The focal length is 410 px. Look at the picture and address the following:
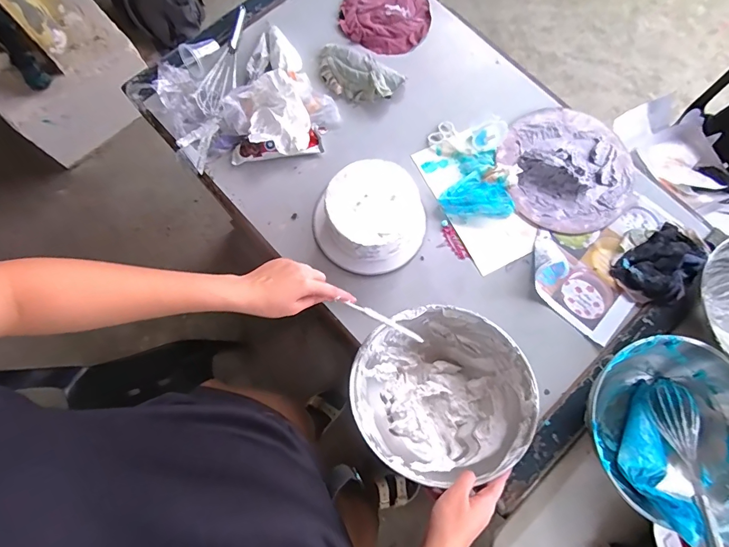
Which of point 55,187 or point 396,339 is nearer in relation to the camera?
point 396,339

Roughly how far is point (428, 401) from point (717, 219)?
0.969 meters

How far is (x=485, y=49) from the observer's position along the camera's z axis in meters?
0.785

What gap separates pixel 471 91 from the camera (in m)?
0.786

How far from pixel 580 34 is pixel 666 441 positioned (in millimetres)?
1602

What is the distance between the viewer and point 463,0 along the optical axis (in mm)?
1635

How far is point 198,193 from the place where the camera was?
144.8 cm

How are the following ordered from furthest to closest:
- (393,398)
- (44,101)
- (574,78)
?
(574,78), (44,101), (393,398)

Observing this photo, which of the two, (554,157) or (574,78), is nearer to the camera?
(554,157)

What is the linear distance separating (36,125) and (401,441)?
158.9 cm

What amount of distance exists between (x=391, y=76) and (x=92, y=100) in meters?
1.273

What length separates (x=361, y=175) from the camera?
0.645 m

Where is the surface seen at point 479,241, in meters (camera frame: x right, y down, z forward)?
(0.198, -0.055, 0.702)

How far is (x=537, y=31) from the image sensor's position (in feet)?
5.217

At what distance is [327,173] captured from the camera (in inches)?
28.82

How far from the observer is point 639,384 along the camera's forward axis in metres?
0.622

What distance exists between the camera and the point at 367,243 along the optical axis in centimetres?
62.0

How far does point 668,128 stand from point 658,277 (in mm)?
660

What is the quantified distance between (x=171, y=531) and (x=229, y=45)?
0.808 m

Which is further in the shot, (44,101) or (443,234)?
(44,101)

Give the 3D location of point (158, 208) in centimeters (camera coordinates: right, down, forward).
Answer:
(-74.9, -23.5, 148.2)

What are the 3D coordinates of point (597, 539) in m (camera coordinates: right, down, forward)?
(0.327, 0.374, 0.574)

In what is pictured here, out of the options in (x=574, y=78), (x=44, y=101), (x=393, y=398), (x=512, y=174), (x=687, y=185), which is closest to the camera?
(x=393, y=398)
